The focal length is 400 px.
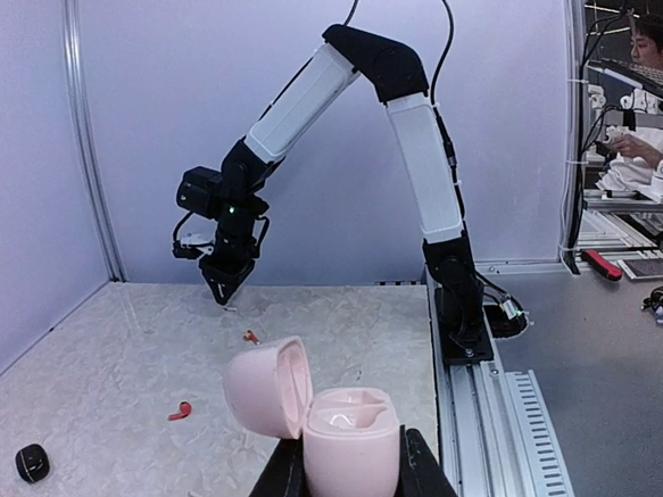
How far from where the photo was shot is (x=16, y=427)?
408 millimetres

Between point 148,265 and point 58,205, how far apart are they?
26.4cm

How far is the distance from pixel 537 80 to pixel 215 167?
2.094 feet

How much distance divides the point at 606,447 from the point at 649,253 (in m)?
0.613

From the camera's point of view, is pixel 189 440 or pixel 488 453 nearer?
pixel 488 453

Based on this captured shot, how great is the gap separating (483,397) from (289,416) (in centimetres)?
42.7

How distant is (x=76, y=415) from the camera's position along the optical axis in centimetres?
44.1

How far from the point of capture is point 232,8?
64.7cm

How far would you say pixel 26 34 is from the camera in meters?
0.570

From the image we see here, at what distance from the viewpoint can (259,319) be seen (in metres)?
0.657

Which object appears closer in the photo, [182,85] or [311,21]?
[311,21]

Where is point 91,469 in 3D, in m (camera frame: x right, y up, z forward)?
(-0.281, -0.255, 0.360)

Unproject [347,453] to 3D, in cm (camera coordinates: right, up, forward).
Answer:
(0.3, -3.8, 6.7)

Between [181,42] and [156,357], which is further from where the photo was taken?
[181,42]

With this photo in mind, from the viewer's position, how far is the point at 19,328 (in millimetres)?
605

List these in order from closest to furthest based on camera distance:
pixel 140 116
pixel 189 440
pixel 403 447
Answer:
pixel 403 447 → pixel 189 440 → pixel 140 116

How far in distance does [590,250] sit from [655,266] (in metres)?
0.157

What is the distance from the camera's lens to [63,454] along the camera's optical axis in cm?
37.6

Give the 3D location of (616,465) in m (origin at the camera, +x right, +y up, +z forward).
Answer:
(0.290, -0.224, 0.295)

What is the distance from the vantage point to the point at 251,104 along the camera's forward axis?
0.715 m

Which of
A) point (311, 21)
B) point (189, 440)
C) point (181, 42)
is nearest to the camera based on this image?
point (189, 440)

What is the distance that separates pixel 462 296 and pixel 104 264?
817 millimetres

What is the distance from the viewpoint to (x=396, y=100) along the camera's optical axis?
0.437 metres
